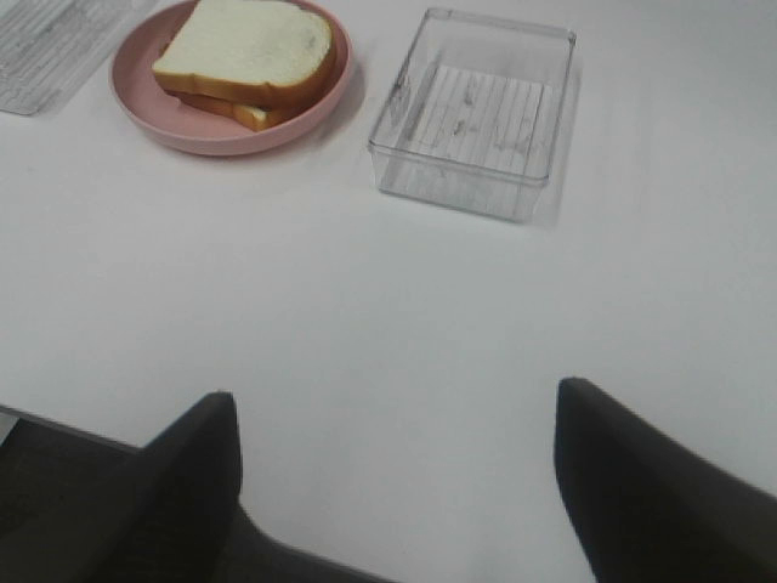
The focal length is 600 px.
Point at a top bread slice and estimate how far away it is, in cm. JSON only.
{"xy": [262, 54], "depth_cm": 48.6}
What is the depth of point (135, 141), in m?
0.50
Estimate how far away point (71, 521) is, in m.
0.07
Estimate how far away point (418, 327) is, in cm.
40.1
